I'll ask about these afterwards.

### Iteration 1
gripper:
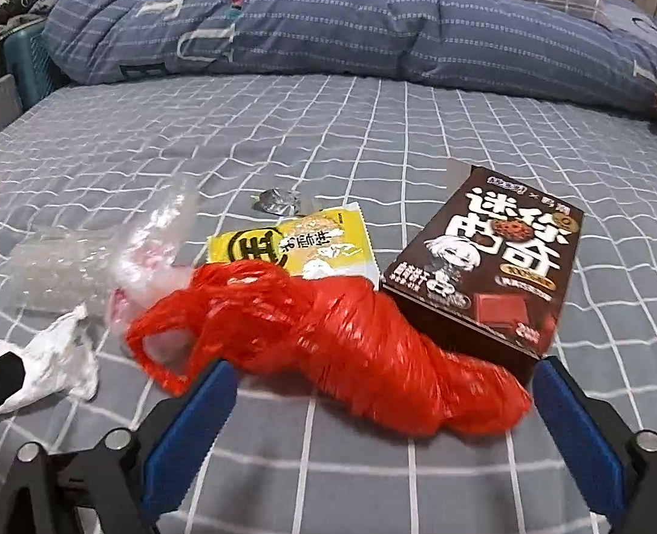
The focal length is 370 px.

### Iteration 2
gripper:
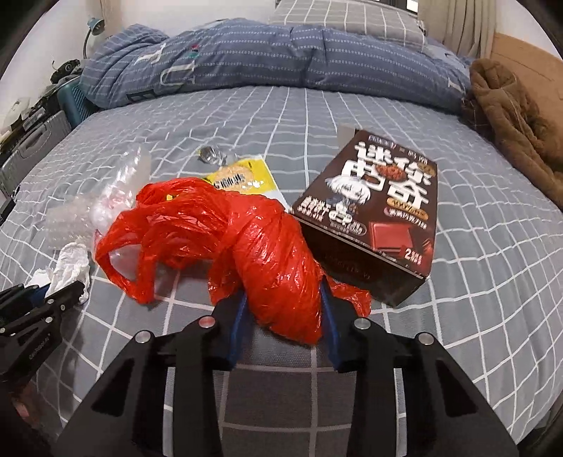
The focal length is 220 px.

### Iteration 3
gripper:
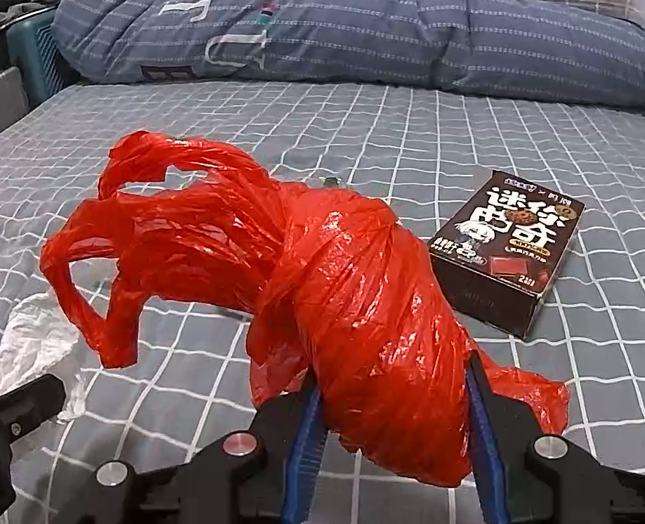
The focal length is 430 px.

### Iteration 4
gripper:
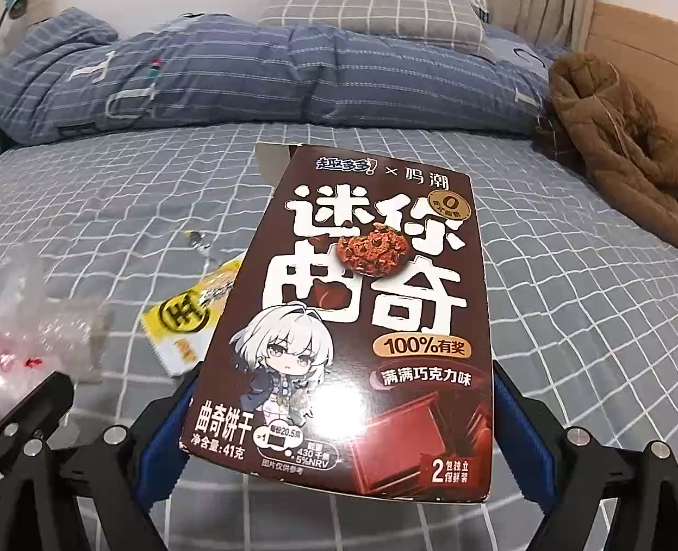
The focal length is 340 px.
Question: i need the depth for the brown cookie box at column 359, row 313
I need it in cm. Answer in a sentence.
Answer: The distance between the lens and the brown cookie box at column 359, row 313 is 10.6 cm.

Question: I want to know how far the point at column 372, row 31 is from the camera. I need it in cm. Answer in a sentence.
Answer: Along the camera's viewing axis, the point at column 372, row 31 is 66.2 cm out.

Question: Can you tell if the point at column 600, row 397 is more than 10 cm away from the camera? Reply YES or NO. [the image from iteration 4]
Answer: YES

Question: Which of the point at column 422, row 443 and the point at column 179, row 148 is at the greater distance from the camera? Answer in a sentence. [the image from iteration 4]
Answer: Of the point at column 422, row 443 and the point at column 179, row 148, the camera is farther from the point at column 179, row 148.

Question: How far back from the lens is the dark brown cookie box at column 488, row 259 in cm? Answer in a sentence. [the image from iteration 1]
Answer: Looking through the camera, the dark brown cookie box at column 488, row 259 is about 18.8 cm away.

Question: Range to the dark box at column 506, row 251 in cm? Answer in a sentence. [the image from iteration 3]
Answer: Seen from the camera, the dark box at column 506, row 251 lies at a depth of 29.1 cm.

